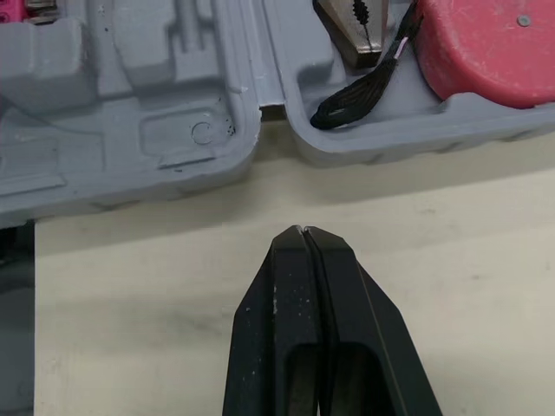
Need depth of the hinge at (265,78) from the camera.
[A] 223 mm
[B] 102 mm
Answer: [B]
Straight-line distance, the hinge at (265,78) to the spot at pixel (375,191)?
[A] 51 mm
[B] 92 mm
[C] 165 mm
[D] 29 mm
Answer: [A]
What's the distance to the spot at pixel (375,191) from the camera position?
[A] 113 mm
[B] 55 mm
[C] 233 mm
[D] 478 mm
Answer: [A]
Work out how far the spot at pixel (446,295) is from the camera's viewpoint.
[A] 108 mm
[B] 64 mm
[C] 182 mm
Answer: [A]
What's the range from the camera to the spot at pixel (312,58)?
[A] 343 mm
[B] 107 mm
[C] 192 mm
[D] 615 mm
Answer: [B]
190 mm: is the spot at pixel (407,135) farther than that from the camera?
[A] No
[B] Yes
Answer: [A]
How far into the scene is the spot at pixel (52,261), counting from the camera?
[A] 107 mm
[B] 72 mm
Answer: [A]
